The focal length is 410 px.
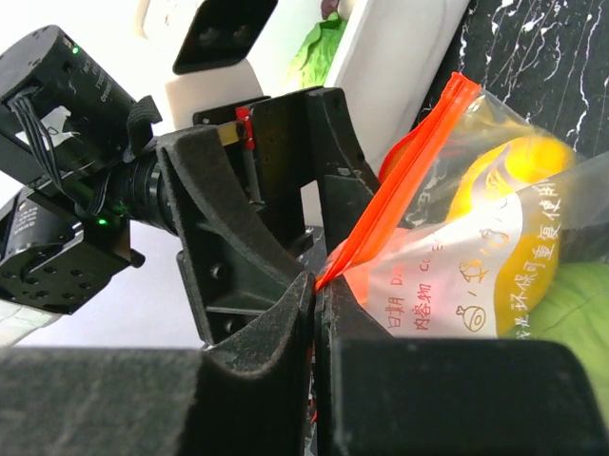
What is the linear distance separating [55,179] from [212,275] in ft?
0.354

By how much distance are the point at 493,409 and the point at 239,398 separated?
2.9 cm

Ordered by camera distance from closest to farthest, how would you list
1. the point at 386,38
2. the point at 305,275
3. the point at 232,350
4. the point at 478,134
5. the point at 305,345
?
the point at 232,350, the point at 305,345, the point at 305,275, the point at 478,134, the point at 386,38

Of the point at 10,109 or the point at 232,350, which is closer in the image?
the point at 232,350

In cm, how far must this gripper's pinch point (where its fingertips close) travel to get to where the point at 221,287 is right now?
5.6

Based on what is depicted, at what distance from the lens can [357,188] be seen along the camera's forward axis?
0.716 ft

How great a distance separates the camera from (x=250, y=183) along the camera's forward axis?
0.208m

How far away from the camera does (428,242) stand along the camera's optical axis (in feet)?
0.473

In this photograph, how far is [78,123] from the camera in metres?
0.205

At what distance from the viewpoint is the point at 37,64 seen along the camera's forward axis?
0.187 metres

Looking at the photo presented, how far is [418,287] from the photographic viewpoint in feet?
0.464

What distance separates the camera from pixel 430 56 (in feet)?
1.448

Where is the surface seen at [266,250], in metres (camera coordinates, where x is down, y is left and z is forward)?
(0.009, 0.014, 0.165)

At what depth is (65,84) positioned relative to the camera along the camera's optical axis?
7.68 inches

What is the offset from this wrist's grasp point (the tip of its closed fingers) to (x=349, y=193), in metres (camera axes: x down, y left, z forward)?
(-0.037, -0.020, 0.073)

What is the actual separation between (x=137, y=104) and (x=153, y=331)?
648 mm

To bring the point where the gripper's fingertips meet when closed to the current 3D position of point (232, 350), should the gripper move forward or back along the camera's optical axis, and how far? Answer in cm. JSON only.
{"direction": "back", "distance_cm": 6.9}

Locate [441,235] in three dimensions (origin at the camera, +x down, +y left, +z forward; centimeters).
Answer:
(0.3, -5.0, 14.6)

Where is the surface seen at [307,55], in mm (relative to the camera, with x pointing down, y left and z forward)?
(-228, -6, 547)

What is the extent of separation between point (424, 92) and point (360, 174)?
0.977ft

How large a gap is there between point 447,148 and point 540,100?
0.841ft

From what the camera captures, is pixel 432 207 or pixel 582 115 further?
pixel 582 115

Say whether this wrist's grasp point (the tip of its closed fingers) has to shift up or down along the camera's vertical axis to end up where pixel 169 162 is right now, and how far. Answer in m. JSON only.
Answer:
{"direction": "up", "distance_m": 0.043}

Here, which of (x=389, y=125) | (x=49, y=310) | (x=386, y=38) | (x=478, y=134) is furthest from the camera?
(x=389, y=125)

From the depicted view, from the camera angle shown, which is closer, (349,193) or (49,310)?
(349,193)

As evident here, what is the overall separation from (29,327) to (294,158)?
0.712ft

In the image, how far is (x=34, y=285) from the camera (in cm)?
25.8
